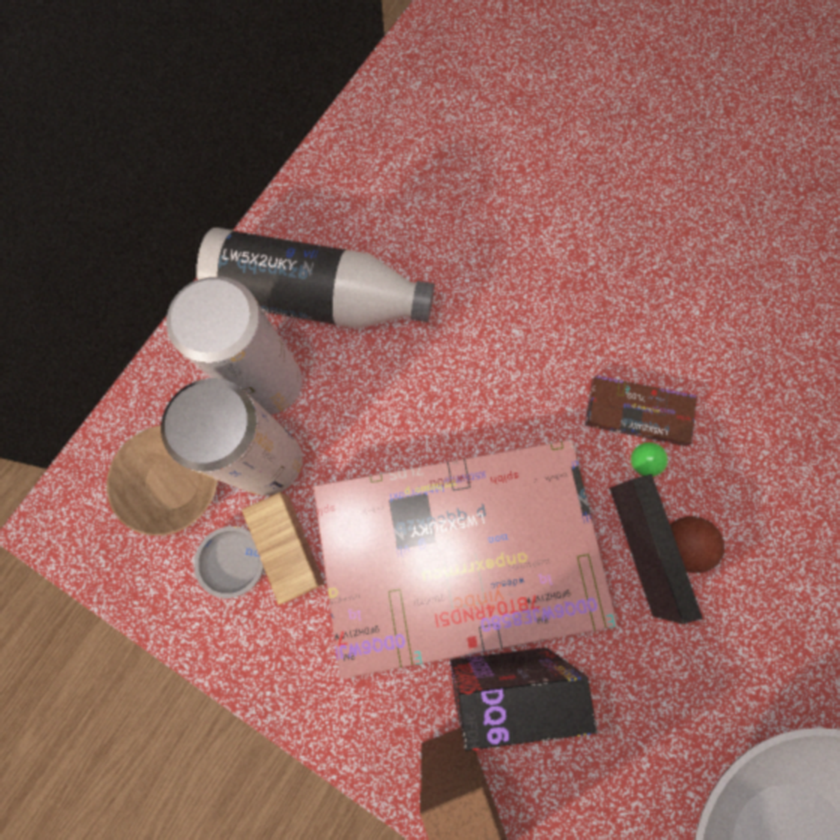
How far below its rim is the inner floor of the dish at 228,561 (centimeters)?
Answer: 1 cm
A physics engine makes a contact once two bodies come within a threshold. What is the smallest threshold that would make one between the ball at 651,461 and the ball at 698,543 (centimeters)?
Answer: 3 cm
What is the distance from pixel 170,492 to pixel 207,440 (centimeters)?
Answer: 15 cm
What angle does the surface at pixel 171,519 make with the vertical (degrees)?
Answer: 48°
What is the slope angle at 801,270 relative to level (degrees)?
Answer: 0°
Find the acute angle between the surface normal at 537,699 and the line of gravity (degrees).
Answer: 0°
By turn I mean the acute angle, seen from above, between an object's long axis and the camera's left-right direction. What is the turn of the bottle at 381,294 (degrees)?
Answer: 11°
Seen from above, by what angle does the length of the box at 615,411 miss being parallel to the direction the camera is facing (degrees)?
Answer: 76°
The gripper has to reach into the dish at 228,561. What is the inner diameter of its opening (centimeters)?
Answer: 4 cm
